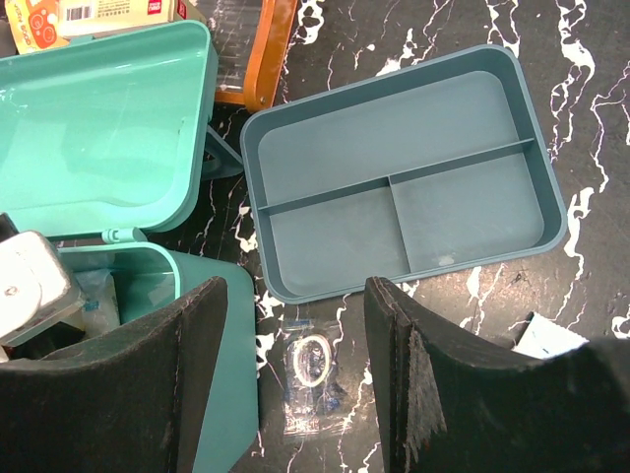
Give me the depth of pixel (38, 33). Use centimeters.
38.7 cm

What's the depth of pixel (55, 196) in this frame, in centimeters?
27.0 cm

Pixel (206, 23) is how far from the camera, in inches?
13.9 in

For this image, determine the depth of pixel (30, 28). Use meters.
0.389 m

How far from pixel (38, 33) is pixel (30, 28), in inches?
0.5 in

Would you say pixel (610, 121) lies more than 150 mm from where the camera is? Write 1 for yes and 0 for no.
1

